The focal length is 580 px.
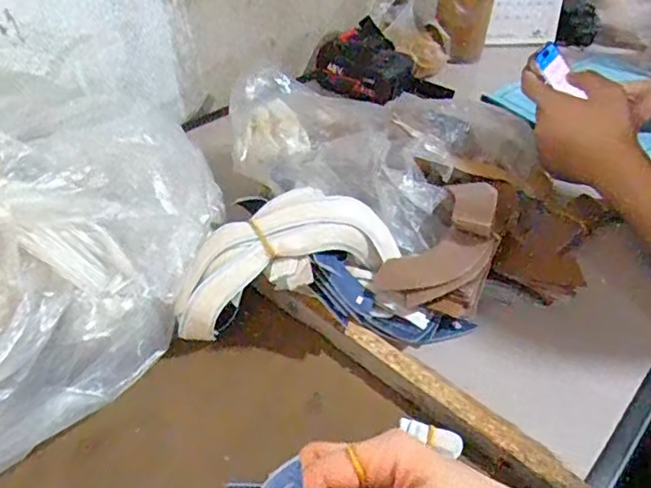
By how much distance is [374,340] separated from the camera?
44.3 cm

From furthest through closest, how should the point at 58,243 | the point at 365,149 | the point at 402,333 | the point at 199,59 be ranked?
the point at 199,59, the point at 365,149, the point at 402,333, the point at 58,243

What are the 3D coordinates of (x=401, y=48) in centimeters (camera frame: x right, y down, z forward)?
(10.4, -26.7, 78.8)

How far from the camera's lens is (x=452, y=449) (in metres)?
0.378

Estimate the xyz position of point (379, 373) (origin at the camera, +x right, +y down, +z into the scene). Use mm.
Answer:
(41, 98, 436)

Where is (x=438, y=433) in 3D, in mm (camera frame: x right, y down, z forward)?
(77, 128, 388)

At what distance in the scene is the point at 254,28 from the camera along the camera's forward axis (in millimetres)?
733

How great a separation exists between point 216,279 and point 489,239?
8.69 inches

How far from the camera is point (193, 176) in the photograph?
46.1 cm

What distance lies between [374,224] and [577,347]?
19.4 cm

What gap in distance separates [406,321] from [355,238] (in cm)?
7.7

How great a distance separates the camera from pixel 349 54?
0.723 metres

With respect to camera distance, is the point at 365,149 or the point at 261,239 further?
the point at 365,149

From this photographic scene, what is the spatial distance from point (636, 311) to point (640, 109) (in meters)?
0.306

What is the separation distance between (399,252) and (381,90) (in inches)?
12.56

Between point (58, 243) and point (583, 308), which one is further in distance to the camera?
point (583, 308)

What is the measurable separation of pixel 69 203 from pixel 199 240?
0.102 meters

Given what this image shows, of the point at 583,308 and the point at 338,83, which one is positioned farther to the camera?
the point at 338,83

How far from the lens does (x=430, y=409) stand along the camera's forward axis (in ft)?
1.355

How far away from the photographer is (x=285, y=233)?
43.9cm

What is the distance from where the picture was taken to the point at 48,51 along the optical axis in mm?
552

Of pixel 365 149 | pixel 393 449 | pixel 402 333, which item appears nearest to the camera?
pixel 393 449

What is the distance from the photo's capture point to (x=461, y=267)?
458 mm
